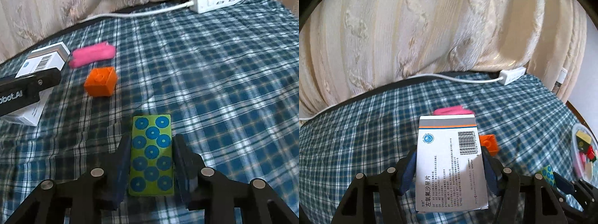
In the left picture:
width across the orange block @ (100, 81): 4.0 cm
